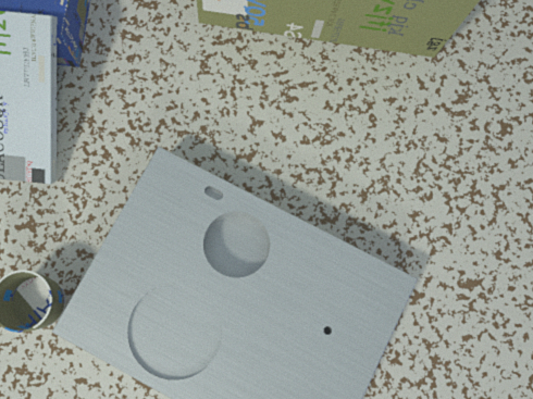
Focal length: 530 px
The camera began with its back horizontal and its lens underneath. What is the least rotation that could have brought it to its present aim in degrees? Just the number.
13
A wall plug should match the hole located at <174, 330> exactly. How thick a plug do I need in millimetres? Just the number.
55
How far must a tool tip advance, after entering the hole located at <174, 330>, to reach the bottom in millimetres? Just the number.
3
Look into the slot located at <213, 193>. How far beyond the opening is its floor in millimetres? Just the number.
6
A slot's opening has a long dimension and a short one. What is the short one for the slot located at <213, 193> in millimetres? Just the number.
6
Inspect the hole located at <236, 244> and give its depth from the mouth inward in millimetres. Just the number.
17
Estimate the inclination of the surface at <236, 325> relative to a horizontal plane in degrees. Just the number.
0
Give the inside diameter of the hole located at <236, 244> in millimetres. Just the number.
40
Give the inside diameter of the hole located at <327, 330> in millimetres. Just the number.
5
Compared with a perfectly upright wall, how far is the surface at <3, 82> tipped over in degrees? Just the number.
64
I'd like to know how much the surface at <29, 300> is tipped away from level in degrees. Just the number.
0
